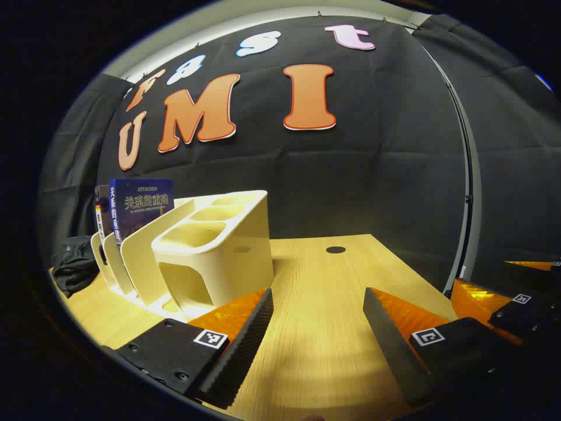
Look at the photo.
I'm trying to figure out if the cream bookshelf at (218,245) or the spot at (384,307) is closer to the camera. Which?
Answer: spot at (384,307)
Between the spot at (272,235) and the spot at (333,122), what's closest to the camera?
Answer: spot at (333,122)
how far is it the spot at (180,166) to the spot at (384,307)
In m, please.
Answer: 0.79
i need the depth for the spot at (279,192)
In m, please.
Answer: 0.64
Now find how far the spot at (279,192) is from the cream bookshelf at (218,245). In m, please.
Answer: 0.47
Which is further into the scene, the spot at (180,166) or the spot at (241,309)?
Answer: spot at (180,166)
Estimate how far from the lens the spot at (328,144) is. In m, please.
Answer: 0.57
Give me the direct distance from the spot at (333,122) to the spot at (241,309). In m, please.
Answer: 0.62
